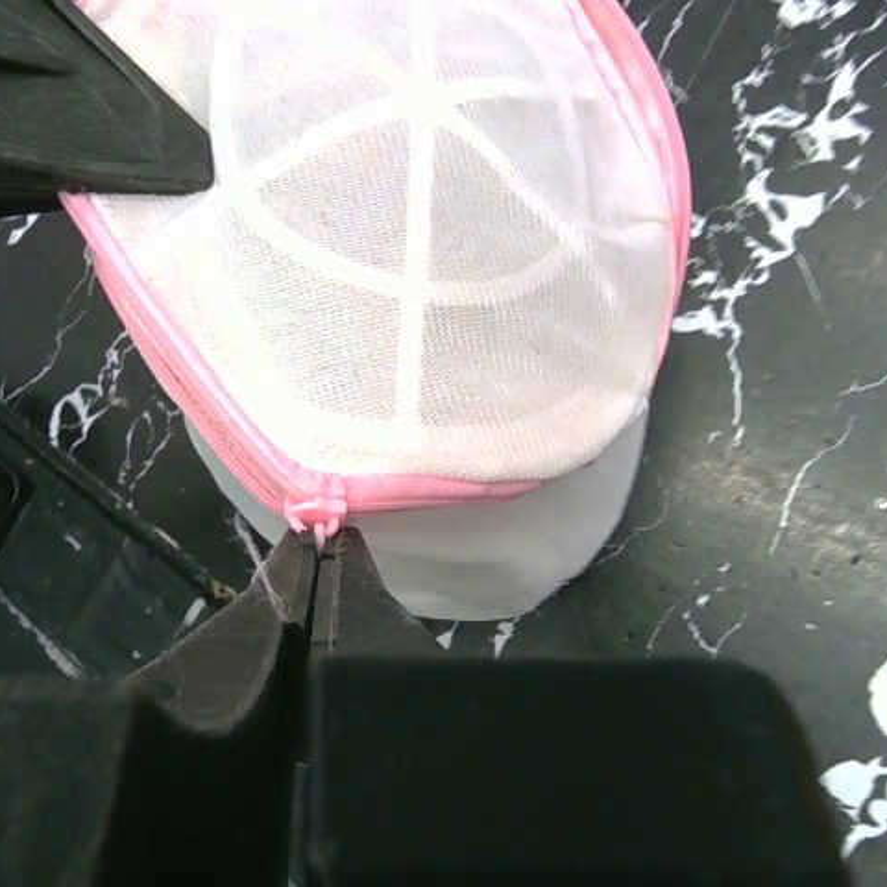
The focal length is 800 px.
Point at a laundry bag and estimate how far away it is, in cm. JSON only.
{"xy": [392, 305], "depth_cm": 15.6}
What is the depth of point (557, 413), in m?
0.169
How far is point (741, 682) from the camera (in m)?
0.034
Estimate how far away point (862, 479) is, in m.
0.265
